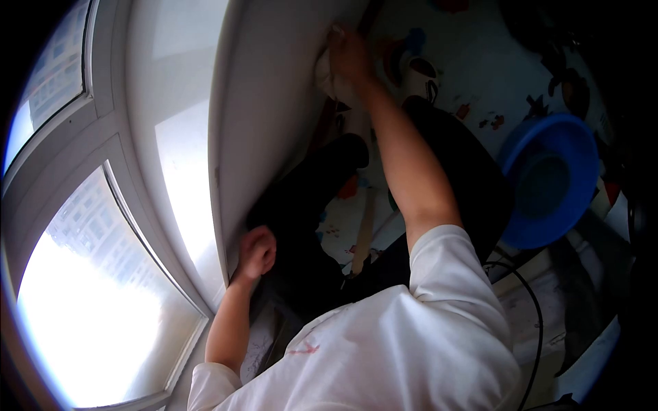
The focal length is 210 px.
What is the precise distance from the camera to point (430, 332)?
14.6cm

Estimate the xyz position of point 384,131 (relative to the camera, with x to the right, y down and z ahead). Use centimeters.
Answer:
(8.5, -11.1, 27.8)

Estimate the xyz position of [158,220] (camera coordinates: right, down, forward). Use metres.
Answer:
(-0.264, 0.018, 0.255)

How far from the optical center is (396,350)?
153 mm

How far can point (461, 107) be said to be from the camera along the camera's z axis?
51.9cm

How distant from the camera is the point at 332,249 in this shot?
1.148 metres

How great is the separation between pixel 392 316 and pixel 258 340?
3.408 ft

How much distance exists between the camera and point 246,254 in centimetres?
32.7

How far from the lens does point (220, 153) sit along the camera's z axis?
0.467 ft

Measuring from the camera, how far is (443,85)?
0.506 metres

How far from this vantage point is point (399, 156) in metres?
0.266

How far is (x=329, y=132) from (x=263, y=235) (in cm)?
52.7

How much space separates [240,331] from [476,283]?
0.386 meters

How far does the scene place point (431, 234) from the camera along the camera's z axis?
21.6 cm

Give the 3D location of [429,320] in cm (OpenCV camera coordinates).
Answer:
(9.5, 10.2, 15.3)
